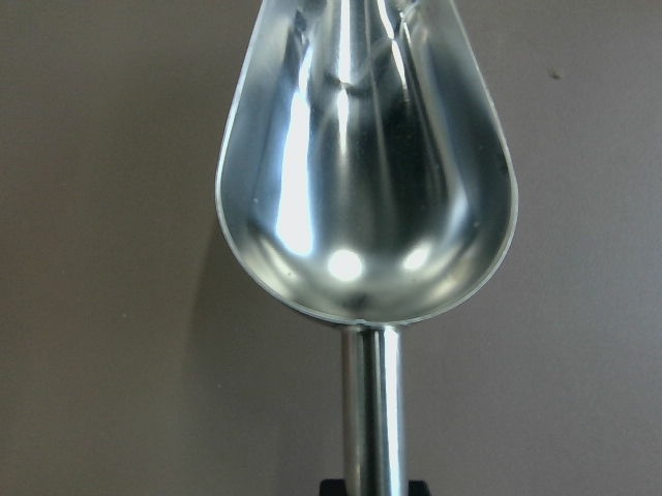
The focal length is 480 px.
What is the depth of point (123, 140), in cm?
23.4
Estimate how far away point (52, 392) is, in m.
0.217
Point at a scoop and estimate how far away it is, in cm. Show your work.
Location: (366, 186)
Edges: (231, 248), (507, 248)
Apparent size = 507 - 231 = 276 px
Physical size ≈ 9.0 cm
Depth = focal length * physical size / apparent size = 480 * 9.0 / 276 = 15.7 cm
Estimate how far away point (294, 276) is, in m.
0.158
